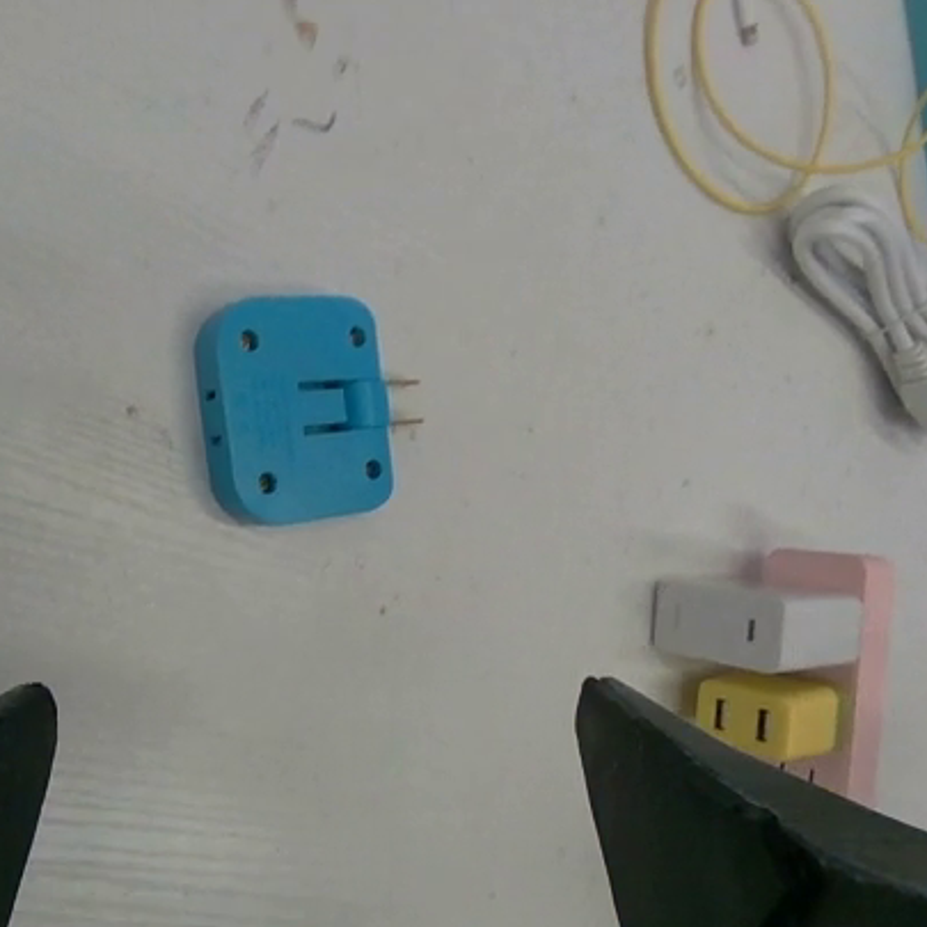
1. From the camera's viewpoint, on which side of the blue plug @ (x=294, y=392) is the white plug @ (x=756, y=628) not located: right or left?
left
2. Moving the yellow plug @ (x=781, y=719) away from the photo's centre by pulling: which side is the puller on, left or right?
right
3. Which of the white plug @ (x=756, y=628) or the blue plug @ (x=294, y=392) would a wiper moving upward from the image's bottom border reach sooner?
the white plug
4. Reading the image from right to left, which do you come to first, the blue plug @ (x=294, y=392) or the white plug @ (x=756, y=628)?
the white plug
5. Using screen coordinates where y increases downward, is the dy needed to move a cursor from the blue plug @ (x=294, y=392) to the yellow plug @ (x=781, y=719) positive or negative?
positive
